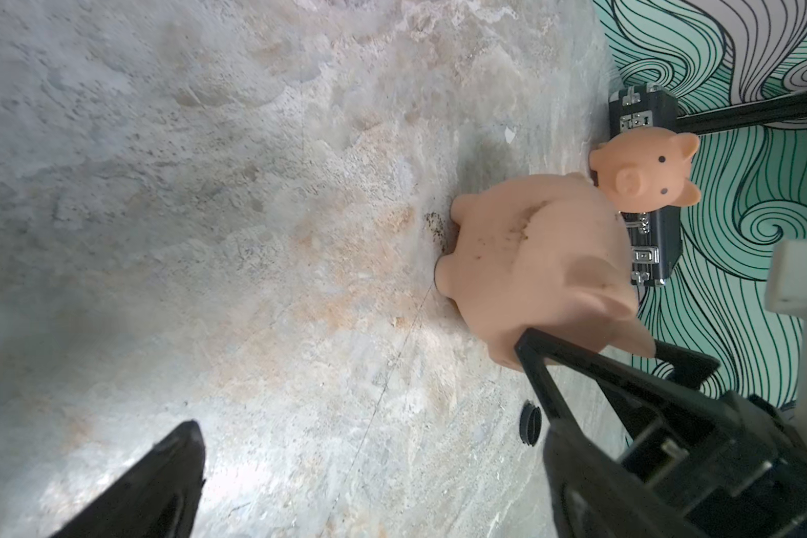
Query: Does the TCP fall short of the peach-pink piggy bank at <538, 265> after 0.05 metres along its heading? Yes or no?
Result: yes
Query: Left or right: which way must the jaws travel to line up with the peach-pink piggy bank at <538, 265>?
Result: right
